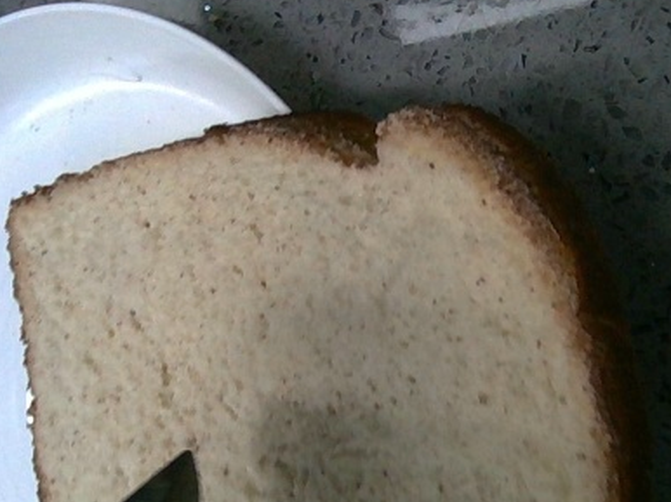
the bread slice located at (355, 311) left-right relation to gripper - Left
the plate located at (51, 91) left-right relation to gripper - Left
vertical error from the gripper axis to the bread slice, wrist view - Up by 0.019 metres
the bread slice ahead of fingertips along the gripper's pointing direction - 0.013 metres
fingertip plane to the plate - 0.090 metres
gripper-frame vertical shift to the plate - Up by 0.035 metres
